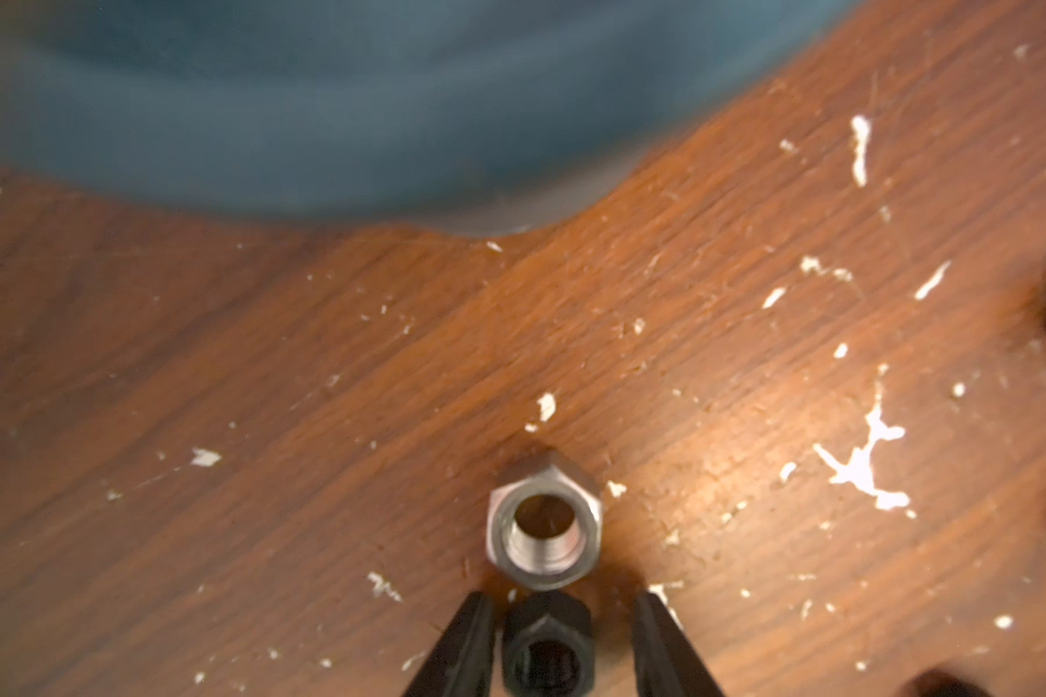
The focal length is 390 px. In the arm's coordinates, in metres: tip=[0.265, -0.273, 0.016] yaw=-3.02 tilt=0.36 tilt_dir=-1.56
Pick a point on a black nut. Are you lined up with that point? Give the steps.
Black nut: pixel (547, 646)
Going straight down, the gripper lands at: (559, 601)
Error right in the image ~ -0.003 m
Error up in the image ~ -0.008 m
Image right, in the arm's axes = (cos(yaw), sin(yaw)) = (cos(-3.02), sin(-3.02)) = (-0.993, -0.121)
Image up, in the arm's axes = (-sin(yaw), cos(yaw)) = (0.121, -0.993)
Move = error right * image right + error up * image up = -0.003 * (-0.993, -0.121) + (-0.008) * (0.121, -0.993) = (0.002, 0.008) m
Target = tip + move = (0.265, -0.273) + (0.002, 0.008) = (0.267, -0.265) m
Length of the move = sqrt(0.002**2 + 0.008**2) = 0.008 m
Lined up (within 0.02 m)? 0.008 < 0.02, so yes
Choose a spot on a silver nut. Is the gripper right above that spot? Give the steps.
Silver nut: pixel (544, 529)
Going straight down, the gripper lands at: (559, 601)
Error right in the image ~ -0.004 m
Error up in the image ~ 0.018 m
Image right, in the arm's axes = (cos(yaw), sin(yaw)) = (cos(-3.02), sin(-3.02)) = (-0.993, -0.121)
Image up, in the arm's axes = (-sin(yaw), cos(yaw)) = (0.121, -0.993)
Move = error right * image right + error up * image up = -0.004 * (-0.993, -0.121) + 0.018 * (0.121, -0.993) = (0.006, -0.017) m
Target = tip + move = (0.265, -0.273) + (0.006, -0.017) = (0.271, -0.290) m
Length of the move = sqrt(0.006**2 + (-0.017)**2) = 0.018 m
Lined up (within 0.02 m)? 0.018 < 0.02, so yes
